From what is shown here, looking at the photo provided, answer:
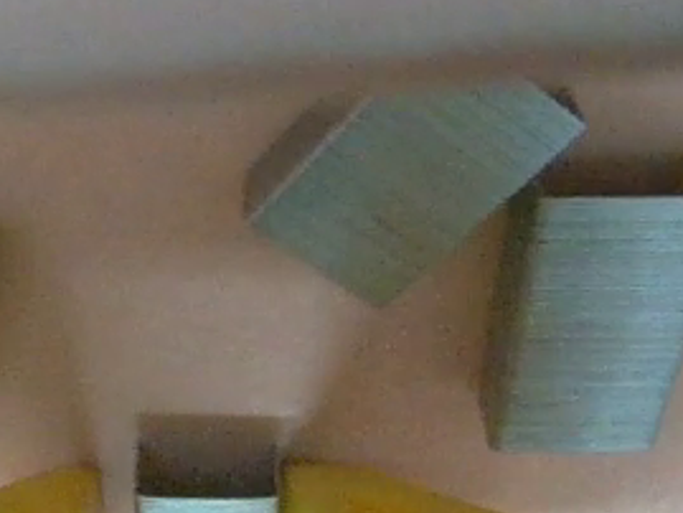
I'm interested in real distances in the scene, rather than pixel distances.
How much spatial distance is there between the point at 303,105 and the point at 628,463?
4.7 centimetres

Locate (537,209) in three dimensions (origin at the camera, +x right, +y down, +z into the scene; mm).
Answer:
(13, -3, 69)

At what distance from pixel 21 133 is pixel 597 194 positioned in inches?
1.59

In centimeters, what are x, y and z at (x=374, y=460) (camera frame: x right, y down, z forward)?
(0.3, 1.8, 9.1)

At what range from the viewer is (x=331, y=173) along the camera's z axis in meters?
0.07

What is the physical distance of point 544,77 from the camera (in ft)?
0.21

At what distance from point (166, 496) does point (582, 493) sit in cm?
3.7

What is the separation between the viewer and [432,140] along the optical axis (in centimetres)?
6.4

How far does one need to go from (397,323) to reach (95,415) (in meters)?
0.03

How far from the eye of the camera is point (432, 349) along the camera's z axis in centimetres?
8.2

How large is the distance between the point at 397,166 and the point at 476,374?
0.03 metres

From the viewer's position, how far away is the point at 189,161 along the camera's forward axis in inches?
2.69

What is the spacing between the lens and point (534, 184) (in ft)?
0.23

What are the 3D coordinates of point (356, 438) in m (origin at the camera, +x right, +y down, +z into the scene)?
(0.001, 0.015, 0.089)

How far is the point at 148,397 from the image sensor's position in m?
0.08

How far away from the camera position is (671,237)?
0.07m

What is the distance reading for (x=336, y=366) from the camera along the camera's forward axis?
0.08 meters

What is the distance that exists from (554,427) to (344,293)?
0.02 m
